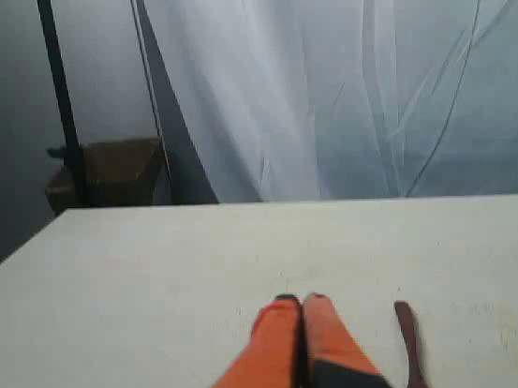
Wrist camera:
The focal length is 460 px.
Operator: The spoon at (409,351), left of the hand or right of it?
Robot: right
Operator: Estimate the distance from the camera to the spoon at (409,351). I need it in inches.
Robot: approximately 15.8 inches
